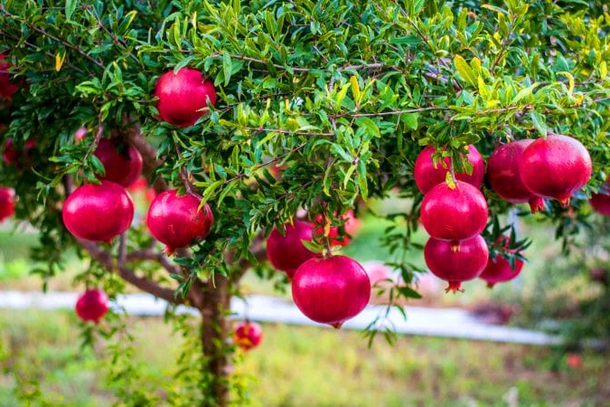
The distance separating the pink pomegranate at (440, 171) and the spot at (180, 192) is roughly 0.3 m.
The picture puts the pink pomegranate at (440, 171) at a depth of 1.3 m.
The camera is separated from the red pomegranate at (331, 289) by 1.4 m.
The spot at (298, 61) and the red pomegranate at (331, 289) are 0.3 m apart.
